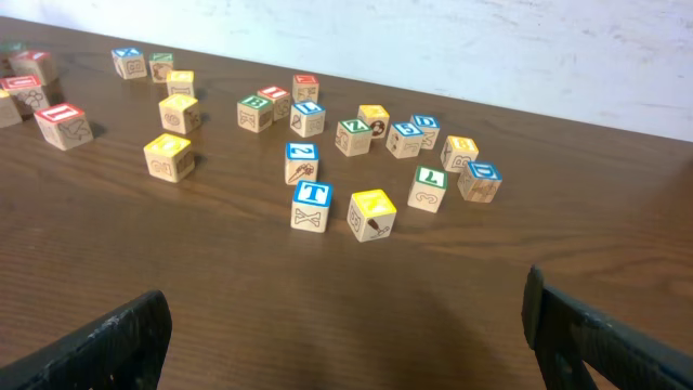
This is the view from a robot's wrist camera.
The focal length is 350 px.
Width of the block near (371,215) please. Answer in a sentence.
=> The real-world width of the block near (371,215) is close to 4.4 centimetres.
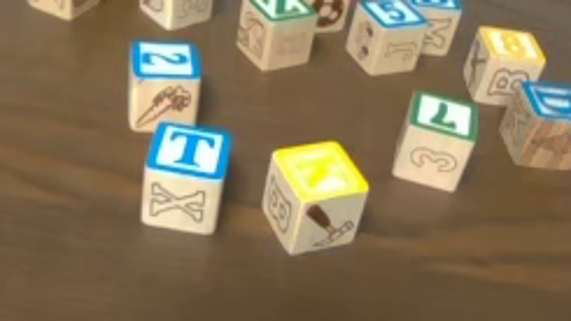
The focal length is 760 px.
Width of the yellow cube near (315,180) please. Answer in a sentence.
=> The real-world width of the yellow cube near (315,180) is close to 4.3 centimetres.
